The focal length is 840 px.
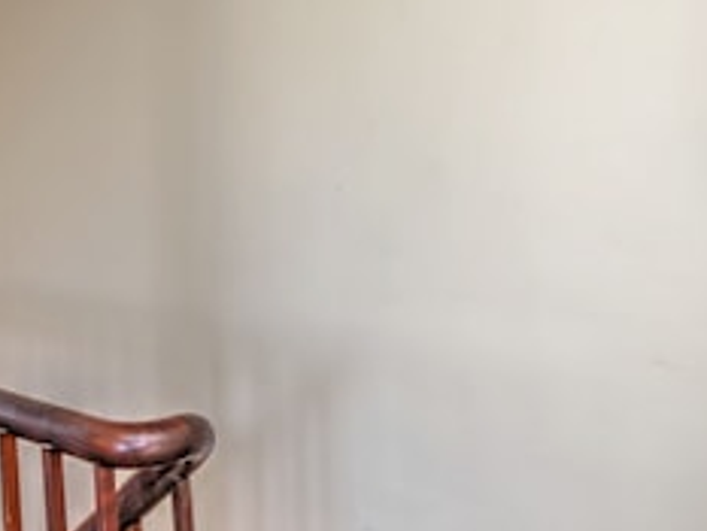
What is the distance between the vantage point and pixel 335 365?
206 centimetres

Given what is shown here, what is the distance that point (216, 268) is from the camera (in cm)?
223

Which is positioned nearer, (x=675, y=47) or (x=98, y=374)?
(x=675, y=47)

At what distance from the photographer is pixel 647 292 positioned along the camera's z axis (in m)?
1.71

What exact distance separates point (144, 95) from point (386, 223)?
2.79ft

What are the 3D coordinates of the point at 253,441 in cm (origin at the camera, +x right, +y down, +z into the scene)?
(-27, 44, 220)

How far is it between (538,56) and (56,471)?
1193 millimetres

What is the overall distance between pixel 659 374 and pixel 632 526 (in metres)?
0.28

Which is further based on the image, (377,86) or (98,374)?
(98,374)

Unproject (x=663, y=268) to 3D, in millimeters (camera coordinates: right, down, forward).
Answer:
(519, -9, 1692)

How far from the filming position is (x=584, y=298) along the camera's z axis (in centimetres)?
177

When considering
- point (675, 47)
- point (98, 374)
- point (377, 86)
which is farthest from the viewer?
point (98, 374)

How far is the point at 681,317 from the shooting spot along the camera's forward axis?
1690 millimetres

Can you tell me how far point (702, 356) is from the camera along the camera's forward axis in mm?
1684

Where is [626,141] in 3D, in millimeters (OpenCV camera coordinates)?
(472, -239, 1692)

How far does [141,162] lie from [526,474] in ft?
4.15

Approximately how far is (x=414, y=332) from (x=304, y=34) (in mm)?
732

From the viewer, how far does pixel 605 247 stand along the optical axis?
1.74 meters

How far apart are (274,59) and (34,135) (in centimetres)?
103

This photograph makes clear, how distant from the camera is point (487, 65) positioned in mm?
1798

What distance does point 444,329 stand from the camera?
6.26ft

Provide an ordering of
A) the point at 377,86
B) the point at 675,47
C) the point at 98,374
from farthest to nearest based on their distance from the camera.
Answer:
the point at 98,374, the point at 377,86, the point at 675,47
